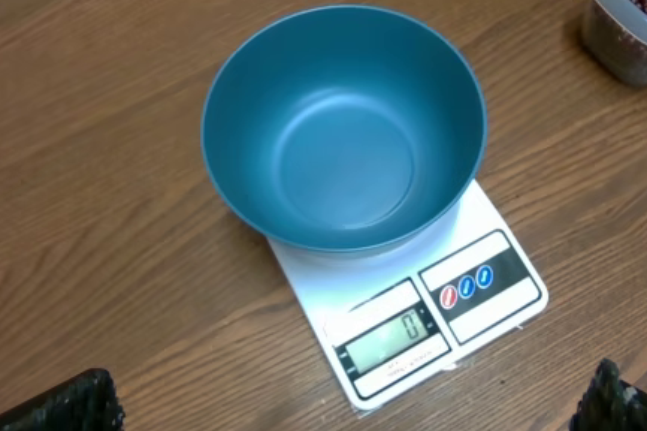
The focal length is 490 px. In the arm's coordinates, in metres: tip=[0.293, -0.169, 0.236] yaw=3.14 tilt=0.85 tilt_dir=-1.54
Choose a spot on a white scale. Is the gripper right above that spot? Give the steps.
White scale: at (407, 306)
Going straight down, the gripper lands at: (366, 420)
Gap right in the image ~ 0.028 m
Gap up in the image ~ 0.071 m
Image right, in the arm's axes = (cos(yaw), sin(yaw)) = (cos(3.14), sin(3.14)) = (-1.000, 0.002)
Image up, in the arm's axes = (-sin(yaw), cos(yaw)) = (-0.002, -1.000)
Move = gap right * image right + gap up * image up = 0.028 * (-1.000, 0.002) + 0.071 * (-0.002, -1.000) = (-0.028, -0.071) m
Goal = tip + move = (0.293, -0.169) + (-0.028, -0.071) = (0.265, -0.240) m
Length of the move = sqrt((-0.028)**2 + (-0.071)**2) = 0.076 m
Lined up (within 0.02 m)? 0.076 >= 0.02, so no
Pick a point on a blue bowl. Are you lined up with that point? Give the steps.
Blue bowl: at (347, 118)
Going straight down, the gripper lands at: (366, 420)
Gap right in the image ~ -0.013 m
Gap up in the image ~ 0.203 m
Image right, in the arm's axes = (cos(yaw), sin(yaw)) = (cos(3.14), sin(3.14)) = (-1.000, 0.002)
Image up, in the arm's axes = (-sin(yaw), cos(yaw)) = (-0.002, -1.000)
Move = gap right * image right + gap up * image up = -0.013 * (-1.000, 0.002) + 0.203 * (-0.002, -1.000) = (0.013, -0.203) m
Goal = tip + move = (0.293, -0.169) + (0.013, -0.203) = (0.306, -0.372) m
Length of the move = sqrt(0.013**2 + (-0.203)**2) = 0.203 m
Lined up (within 0.02 m)? 0.203 >= 0.02, so no
